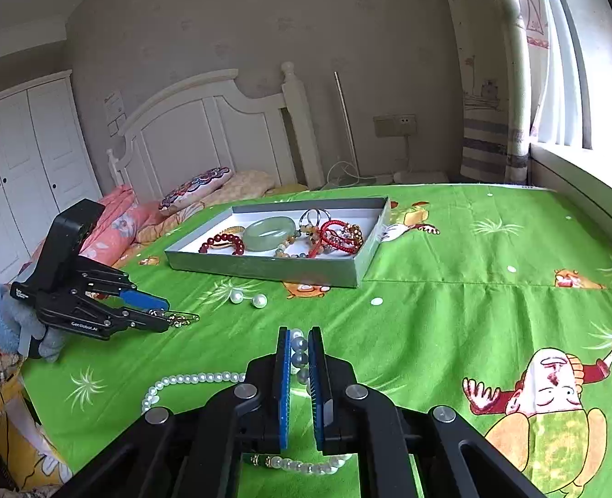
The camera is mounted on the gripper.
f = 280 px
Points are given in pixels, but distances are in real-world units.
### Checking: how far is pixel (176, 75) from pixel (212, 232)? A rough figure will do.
As the crow flies, pixel (176, 75) to pixel (212, 232) is 134 cm.

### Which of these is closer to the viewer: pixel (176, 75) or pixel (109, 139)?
Between pixel (109, 139) and pixel (176, 75), the nearer to the camera turns out to be pixel (176, 75).

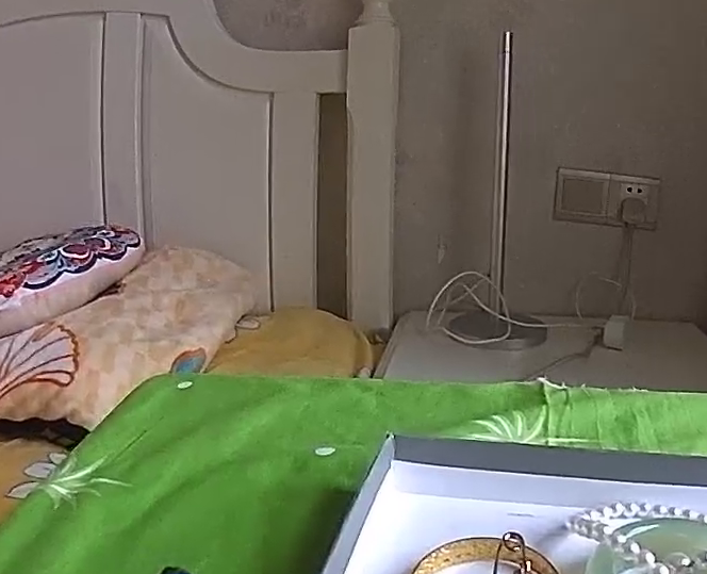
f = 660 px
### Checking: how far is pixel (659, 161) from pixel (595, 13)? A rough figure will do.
As the crow flies, pixel (659, 161) to pixel (595, 13) is 27 cm.

